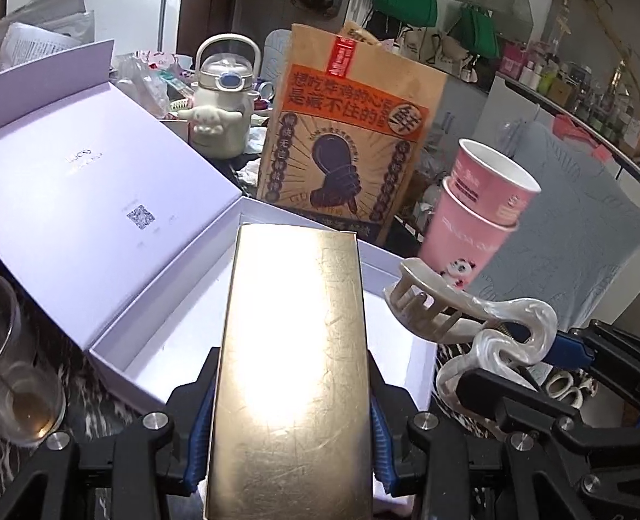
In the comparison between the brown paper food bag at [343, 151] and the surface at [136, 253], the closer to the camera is the surface at [136, 253].
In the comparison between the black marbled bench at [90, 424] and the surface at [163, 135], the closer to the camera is the black marbled bench at [90, 424].
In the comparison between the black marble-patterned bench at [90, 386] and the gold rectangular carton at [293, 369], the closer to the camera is the gold rectangular carton.
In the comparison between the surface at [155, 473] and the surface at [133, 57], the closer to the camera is the surface at [155, 473].
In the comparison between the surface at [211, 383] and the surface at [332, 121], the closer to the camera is the surface at [211, 383].
